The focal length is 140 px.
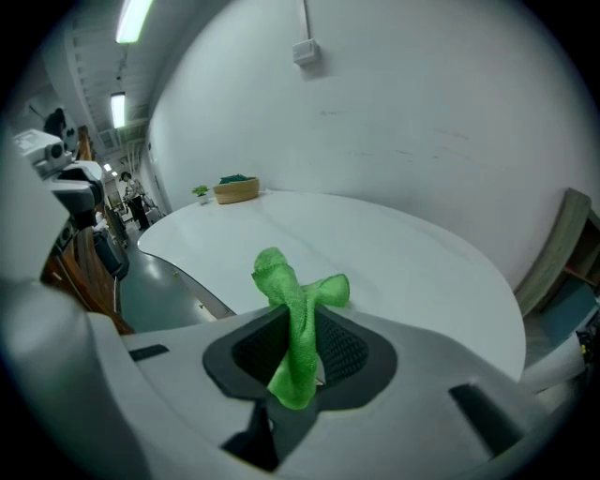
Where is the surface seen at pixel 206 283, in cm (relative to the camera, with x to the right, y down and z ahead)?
(-15.5, 7.8, 20.0)

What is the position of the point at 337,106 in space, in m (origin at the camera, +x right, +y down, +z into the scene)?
(0.127, -0.459, 0.386)

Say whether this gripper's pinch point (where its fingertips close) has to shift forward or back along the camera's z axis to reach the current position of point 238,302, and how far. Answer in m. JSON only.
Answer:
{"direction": "forward", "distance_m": 0.065}

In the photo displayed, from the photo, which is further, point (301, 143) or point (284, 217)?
point (301, 143)

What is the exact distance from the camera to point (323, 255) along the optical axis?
9.71 inches

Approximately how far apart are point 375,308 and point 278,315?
127mm

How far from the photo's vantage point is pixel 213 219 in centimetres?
43.4

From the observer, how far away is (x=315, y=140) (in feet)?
1.611

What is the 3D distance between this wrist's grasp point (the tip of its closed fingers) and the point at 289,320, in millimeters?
15

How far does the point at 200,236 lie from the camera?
33.9cm

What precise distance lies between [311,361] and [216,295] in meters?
0.160

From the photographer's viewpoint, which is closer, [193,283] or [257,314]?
[257,314]

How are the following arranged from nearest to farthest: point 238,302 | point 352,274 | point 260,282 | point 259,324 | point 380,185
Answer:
1. point 259,324
2. point 260,282
3. point 238,302
4. point 352,274
5. point 380,185

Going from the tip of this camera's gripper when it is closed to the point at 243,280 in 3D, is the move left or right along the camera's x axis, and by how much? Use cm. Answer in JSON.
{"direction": "left", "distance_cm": 8.3}

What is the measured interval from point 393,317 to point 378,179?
18.15 inches

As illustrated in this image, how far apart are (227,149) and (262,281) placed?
0.958 m

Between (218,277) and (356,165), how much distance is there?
535mm

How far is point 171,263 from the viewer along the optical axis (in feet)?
0.811

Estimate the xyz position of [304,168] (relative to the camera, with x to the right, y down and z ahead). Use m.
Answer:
(0.013, -0.293, 0.575)

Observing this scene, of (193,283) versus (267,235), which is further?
(267,235)

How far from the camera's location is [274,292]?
119mm

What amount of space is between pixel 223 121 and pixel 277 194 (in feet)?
2.071

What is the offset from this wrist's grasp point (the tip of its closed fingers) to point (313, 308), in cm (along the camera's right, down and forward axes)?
(1.7, 0.5, -0.2)

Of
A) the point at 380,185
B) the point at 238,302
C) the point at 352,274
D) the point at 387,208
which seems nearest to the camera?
the point at 238,302

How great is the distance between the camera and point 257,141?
2.036 feet

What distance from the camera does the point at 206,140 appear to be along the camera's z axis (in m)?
0.810

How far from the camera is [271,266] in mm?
127
